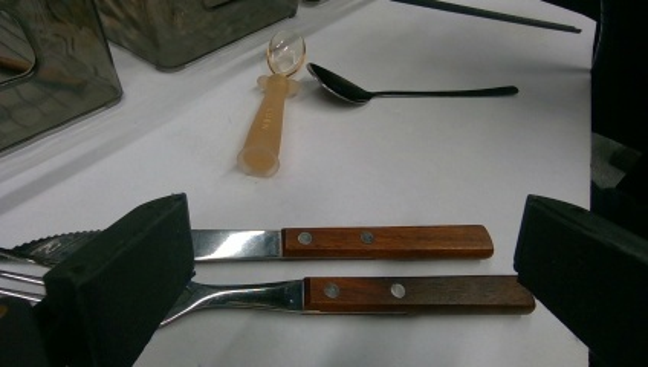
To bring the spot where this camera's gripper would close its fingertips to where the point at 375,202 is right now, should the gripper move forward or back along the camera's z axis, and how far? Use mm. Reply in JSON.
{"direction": "forward", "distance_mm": 61}

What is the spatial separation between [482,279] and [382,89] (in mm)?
156

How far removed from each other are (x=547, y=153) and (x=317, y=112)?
163mm

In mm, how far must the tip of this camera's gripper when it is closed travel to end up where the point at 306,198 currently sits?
58

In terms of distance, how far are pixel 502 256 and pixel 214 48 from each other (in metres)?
0.225

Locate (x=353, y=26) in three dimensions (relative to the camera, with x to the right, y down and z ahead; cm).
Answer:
(2.8, -14.7, 31.0)

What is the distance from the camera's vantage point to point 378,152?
0.201m

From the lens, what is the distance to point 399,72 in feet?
0.880

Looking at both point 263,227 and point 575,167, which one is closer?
point 263,227

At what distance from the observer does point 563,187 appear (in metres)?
0.208

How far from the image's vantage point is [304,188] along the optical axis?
0.173m

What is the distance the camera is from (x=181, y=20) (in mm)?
201

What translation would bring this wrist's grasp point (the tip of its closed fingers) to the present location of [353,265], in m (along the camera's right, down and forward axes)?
(0.003, 0.028, 0.033)

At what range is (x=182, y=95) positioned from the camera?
205 mm

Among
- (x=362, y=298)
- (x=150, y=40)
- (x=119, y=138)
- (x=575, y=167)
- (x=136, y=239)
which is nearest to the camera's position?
(x=136, y=239)

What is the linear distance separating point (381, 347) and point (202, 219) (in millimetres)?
94

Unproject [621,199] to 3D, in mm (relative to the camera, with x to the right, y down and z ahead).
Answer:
(272, 14, 301)

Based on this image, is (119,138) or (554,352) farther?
(119,138)

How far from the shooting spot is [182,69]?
0.725 ft

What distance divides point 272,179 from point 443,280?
0.310 feet

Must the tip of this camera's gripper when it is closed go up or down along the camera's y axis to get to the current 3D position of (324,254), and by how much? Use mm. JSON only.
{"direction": "down", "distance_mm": 23}

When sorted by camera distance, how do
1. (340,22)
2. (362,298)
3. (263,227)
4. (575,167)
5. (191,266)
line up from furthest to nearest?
(340,22) > (575,167) > (263,227) > (362,298) > (191,266)

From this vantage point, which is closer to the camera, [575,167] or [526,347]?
[526,347]

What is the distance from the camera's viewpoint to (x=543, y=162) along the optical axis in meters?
0.222

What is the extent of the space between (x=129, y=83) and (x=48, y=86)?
2.04 inches

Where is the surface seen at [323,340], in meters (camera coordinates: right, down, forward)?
(0.000, 0.059, 0.126)

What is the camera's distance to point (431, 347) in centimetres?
13.0
